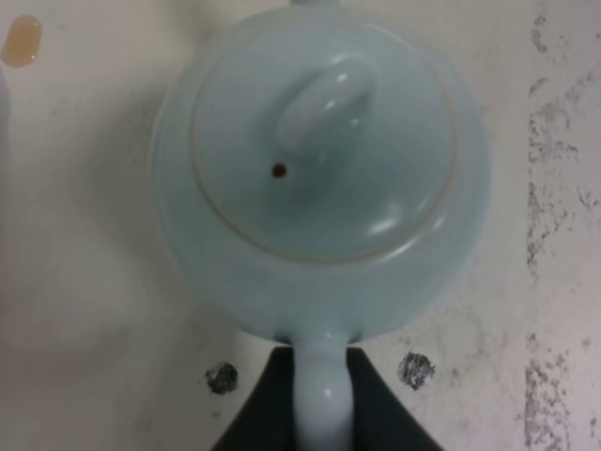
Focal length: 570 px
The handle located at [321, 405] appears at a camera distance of 0.09m.
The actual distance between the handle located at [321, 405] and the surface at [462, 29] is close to 0.15m.
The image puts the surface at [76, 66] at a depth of 0.19m.
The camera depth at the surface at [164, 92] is 0.19m.
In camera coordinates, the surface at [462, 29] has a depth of 0.20m.
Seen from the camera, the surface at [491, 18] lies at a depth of 0.20m.
